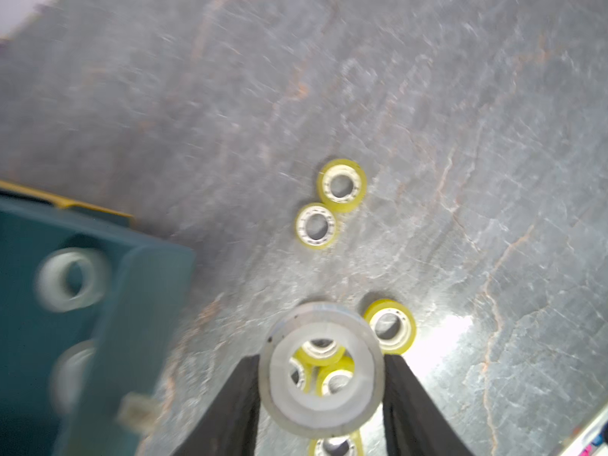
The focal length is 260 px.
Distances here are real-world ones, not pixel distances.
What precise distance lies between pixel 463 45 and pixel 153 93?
13.71 inches

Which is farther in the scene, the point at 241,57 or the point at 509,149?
the point at 241,57

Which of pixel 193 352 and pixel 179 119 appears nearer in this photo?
pixel 193 352

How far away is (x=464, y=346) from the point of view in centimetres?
23.6

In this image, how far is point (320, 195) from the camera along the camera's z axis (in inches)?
9.84

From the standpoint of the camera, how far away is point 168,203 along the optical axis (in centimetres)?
28.7

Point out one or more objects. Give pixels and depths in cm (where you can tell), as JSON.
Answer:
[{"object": "table", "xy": [499, 159], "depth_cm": 24.8}, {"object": "clear roll", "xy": [321, 417]}, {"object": "open drawer", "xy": [133, 315], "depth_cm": 14.8}, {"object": "whitish roll", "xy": [71, 278], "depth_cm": 20.6}]

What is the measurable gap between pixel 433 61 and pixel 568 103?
0.14 meters

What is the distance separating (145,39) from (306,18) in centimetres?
19.3

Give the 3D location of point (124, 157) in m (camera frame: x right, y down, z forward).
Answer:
(-0.202, -0.074, 0.299)

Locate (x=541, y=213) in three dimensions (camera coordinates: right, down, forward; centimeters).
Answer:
(23.2, -1.3, 23.8)

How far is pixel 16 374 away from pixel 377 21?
456mm

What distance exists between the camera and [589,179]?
9.28 inches

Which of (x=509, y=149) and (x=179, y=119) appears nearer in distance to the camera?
(x=509, y=149)

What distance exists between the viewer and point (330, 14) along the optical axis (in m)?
0.28

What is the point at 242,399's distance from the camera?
73mm

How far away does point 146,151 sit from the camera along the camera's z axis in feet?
0.97

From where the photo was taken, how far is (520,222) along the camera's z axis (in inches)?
9.45
